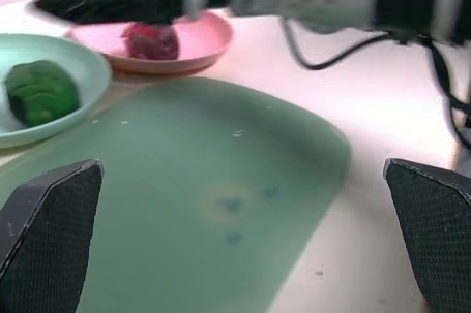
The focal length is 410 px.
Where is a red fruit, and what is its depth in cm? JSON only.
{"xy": [151, 42], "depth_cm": 41.3}
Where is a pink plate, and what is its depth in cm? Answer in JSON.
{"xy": [209, 44], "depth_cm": 49.7}
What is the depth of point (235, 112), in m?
0.380
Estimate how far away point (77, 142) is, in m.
0.325
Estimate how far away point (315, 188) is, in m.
0.304
